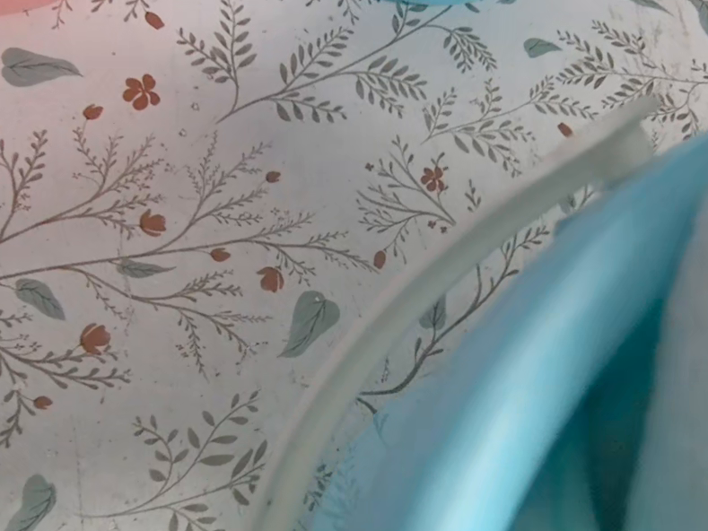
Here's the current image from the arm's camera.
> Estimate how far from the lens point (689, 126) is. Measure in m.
Roughly 0.360m.
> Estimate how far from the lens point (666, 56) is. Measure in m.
Roughly 0.374m.
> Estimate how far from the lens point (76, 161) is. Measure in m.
Roughly 0.267m.
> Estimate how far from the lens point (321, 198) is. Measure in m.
Roughly 0.290m.
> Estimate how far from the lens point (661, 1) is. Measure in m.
Roughly 0.387m.
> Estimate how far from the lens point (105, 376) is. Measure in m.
Roughly 0.239m.
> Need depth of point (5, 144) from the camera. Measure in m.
Roughly 0.262m.
